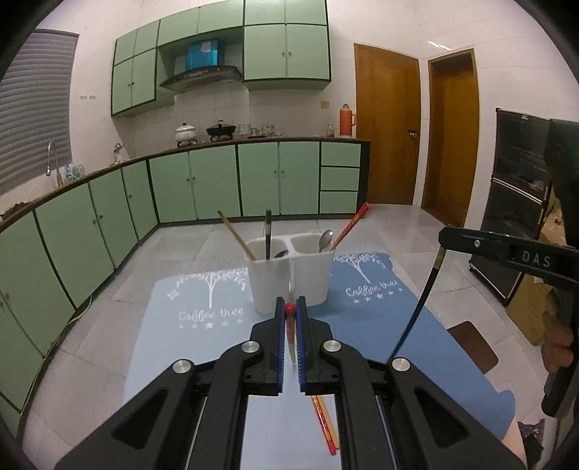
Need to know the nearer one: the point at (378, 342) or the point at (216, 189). The point at (378, 342)
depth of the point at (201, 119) 2.05 m
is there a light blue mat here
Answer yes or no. Yes
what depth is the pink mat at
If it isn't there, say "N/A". N/A
